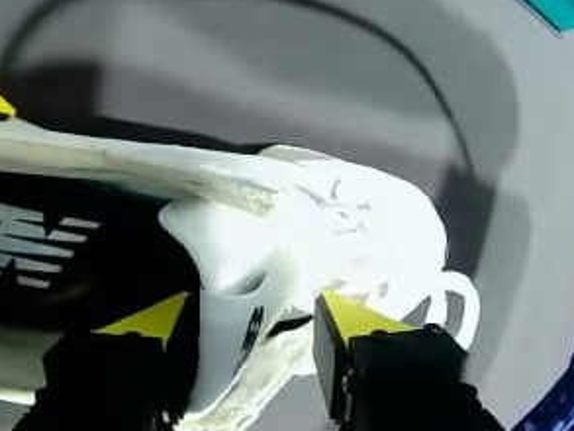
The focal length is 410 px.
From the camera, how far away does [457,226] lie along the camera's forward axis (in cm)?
33.6

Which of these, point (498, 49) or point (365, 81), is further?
point (498, 49)

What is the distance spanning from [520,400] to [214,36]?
0.64 metres

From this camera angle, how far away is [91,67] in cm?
16.4

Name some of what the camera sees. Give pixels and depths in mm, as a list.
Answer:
- dark insole (2, 245): 120 mm

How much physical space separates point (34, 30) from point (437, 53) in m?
0.28

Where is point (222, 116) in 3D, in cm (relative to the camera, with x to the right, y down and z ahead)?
(-3.3, -5.0, 20.4)

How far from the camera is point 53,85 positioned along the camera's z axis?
156mm

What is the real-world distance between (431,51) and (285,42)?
142 millimetres

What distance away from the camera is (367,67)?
0.26 meters

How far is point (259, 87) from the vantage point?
214 mm

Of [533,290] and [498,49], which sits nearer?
[498,49]

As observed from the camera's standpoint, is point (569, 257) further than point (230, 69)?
Yes

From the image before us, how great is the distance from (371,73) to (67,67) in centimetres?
18.7

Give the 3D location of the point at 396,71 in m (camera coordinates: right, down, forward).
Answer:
(0.079, -0.099, 0.274)

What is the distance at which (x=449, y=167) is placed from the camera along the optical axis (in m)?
0.32

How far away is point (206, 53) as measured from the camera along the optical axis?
0.637 ft

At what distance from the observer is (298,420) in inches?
10.35
